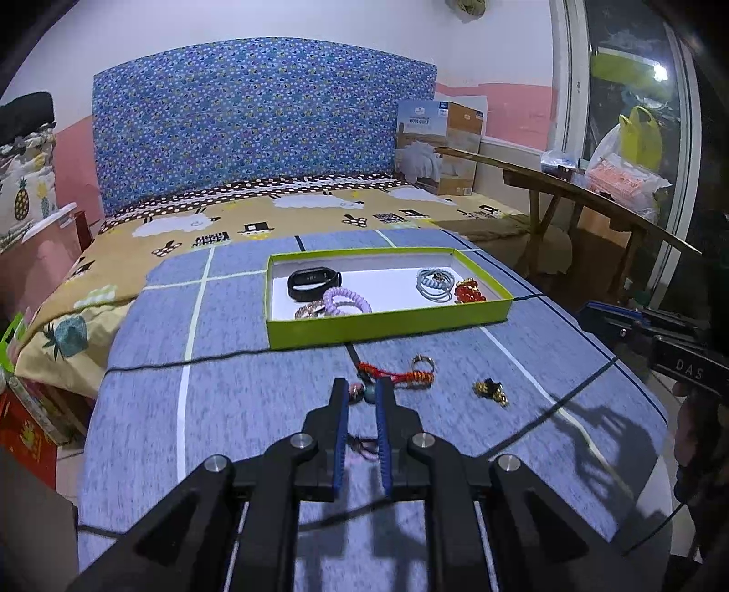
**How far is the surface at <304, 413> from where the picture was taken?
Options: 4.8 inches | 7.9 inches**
7.9 inches

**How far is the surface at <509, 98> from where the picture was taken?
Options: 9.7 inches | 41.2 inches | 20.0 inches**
41.2 inches

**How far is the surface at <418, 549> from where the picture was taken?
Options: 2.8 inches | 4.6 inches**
4.6 inches

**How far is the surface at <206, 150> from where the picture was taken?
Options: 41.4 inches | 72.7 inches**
41.4 inches

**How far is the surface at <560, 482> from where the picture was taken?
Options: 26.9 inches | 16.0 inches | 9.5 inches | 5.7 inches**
5.7 inches

